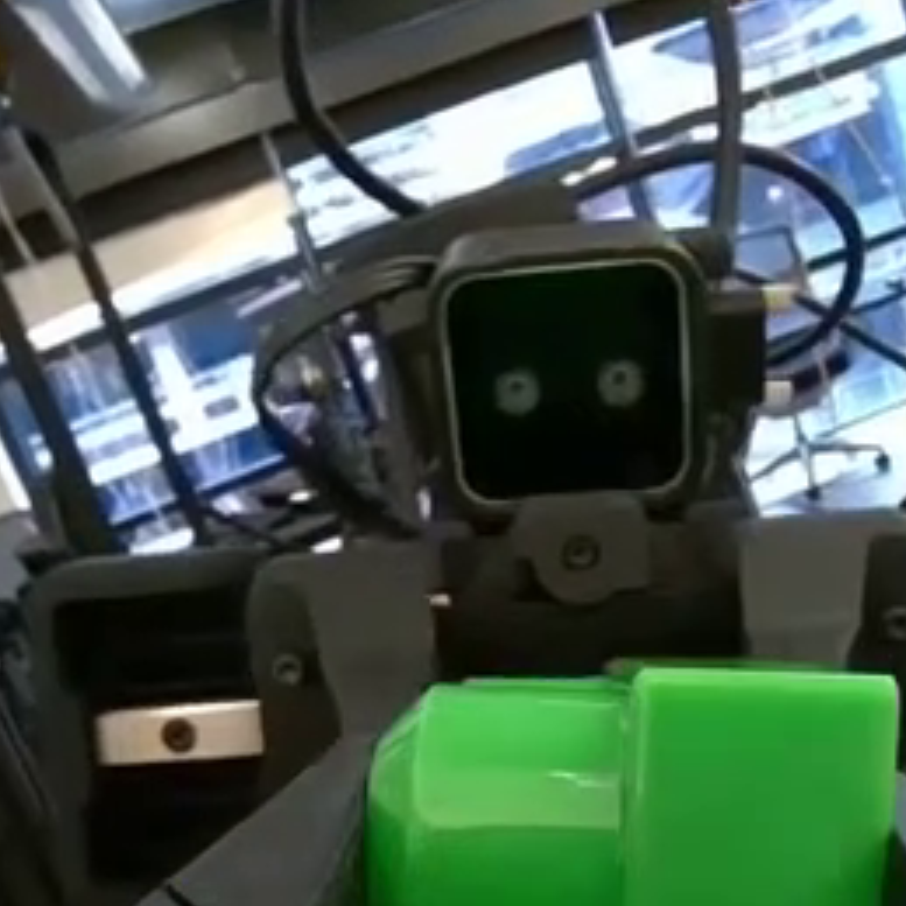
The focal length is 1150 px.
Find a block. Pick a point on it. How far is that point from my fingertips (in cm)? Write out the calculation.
Where the fingertips would meet: at (610, 801), depth ≈ 10.9 cm
Block: at (631, 886), depth ≈ 8.1 cm
Ahead = object depth - fingertip depth = 8.1 - 10.9 = -2.8 cm
Right of the fingertips ≈ -0.1 cm
Down from the fingertips ≈ 0.1 cm
Total distance = √(ahead² + right² + down²) = √((-2.8)² + (-0.1)² + 0.1²) = 2.8 cm
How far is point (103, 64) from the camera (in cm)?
352.3
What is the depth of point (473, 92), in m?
4.191
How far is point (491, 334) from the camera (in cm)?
20.1
